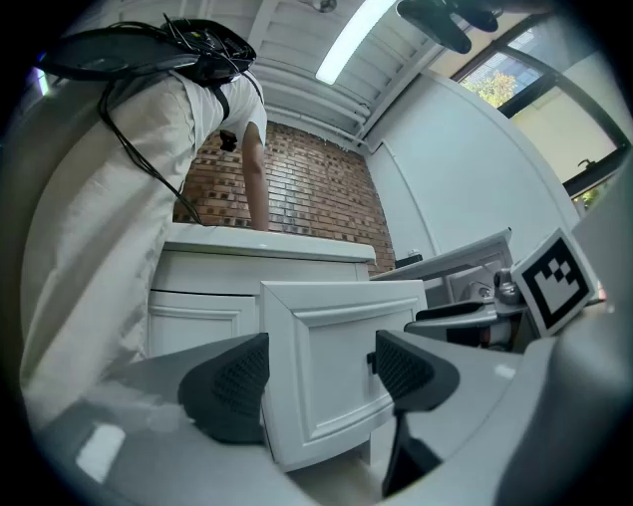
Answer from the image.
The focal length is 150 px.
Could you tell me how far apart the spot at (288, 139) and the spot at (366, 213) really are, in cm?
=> roughly 116.0 centimetres
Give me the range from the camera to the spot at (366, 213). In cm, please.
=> It's roughly 141.2 centimetres from the lens.
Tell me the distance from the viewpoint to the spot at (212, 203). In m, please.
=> Somewhere near 0.855 metres.
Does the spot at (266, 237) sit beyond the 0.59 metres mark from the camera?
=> No.
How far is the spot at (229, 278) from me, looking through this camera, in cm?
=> 31.1 centimetres or so.
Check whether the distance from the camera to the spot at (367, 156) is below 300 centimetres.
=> Yes.
